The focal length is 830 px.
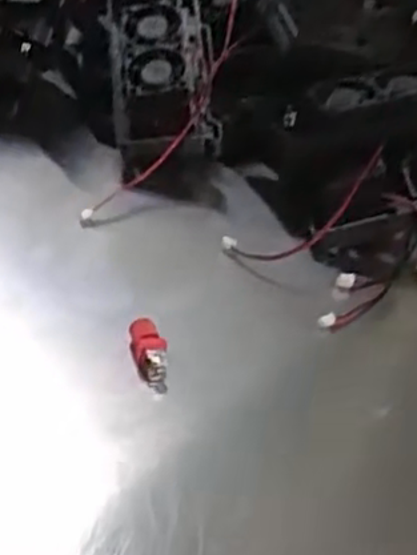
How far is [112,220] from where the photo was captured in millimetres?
523

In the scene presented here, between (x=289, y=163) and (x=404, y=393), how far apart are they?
0.181 metres

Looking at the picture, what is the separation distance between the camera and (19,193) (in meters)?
0.545

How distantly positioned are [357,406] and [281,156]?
190 mm

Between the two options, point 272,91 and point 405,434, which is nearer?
point 272,91

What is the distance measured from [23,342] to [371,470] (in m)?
0.298

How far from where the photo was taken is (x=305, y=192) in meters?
0.603

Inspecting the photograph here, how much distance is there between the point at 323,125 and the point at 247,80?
57 mm

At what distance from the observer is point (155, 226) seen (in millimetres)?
529

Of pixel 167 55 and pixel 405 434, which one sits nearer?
pixel 167 55

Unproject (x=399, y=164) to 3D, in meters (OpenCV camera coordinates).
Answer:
(0.113, -0.065, 0.546)

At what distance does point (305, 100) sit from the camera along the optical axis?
566mm

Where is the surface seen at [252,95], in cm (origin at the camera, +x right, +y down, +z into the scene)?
(2.6, -11.4, 57.5)

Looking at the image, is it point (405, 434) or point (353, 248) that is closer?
point (353, 248)

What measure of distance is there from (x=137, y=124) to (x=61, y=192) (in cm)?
7.6

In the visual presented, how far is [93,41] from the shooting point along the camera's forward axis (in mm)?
642

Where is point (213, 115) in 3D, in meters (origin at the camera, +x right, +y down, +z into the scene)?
(0.001, -0.102, 0.572)

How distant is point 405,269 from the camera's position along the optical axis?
0.527 m

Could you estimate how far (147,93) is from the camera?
58.4cm

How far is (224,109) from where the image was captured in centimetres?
57.2

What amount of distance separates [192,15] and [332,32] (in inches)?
3.82
